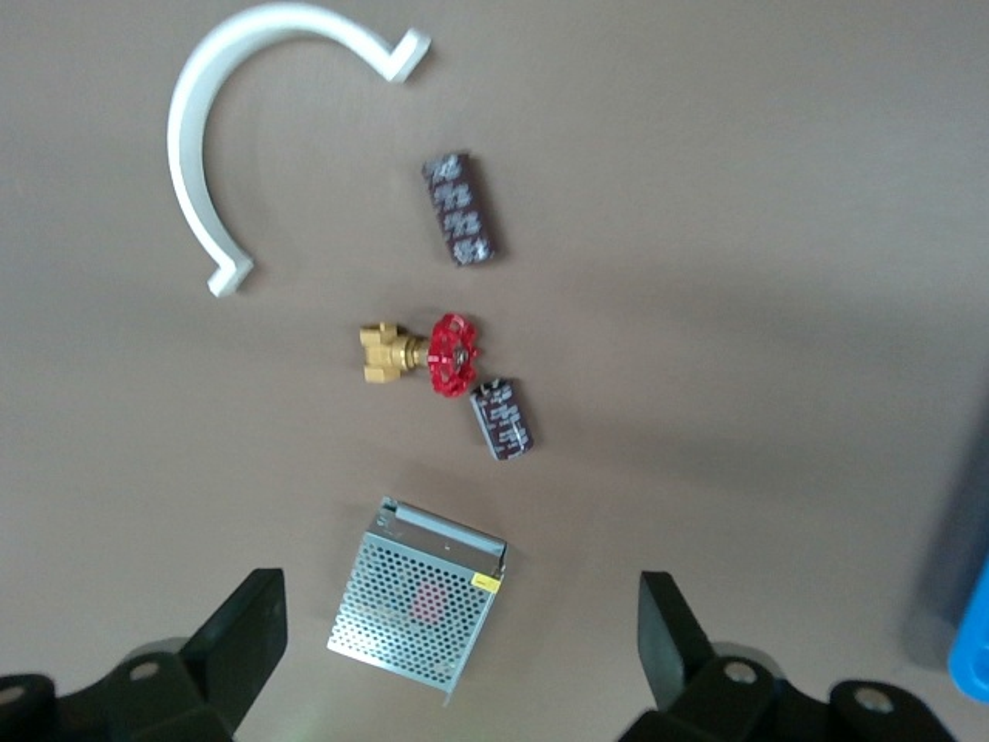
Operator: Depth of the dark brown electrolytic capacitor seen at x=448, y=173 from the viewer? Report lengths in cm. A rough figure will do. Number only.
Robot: 34
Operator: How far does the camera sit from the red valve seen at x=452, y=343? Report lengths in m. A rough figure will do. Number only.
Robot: 0.36
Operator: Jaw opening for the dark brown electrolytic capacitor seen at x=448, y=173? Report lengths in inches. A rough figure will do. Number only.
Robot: 1
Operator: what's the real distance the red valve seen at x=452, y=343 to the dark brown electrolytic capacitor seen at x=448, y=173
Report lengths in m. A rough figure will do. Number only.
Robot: 0.10
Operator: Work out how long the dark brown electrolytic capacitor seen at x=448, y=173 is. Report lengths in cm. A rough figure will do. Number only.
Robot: 6
